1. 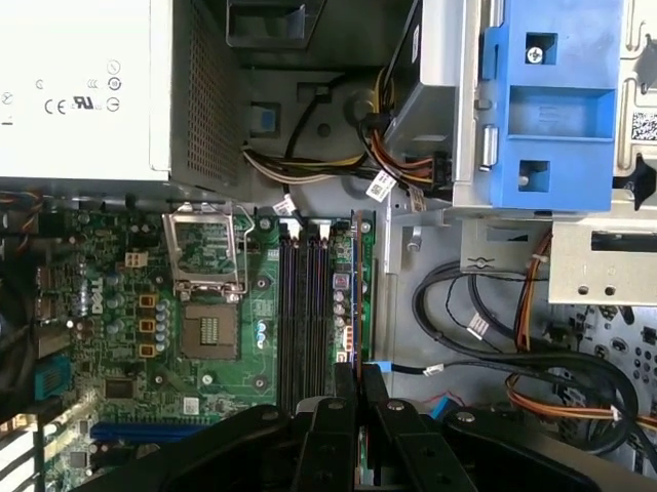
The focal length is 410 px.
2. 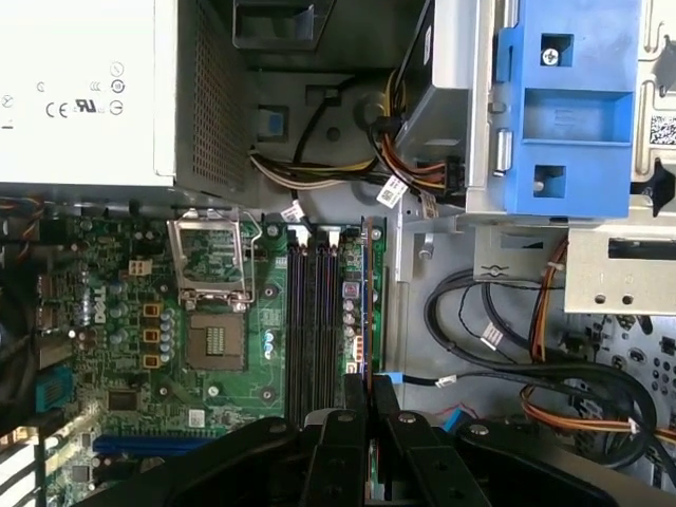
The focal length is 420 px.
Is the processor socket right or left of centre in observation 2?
left

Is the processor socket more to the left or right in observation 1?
left

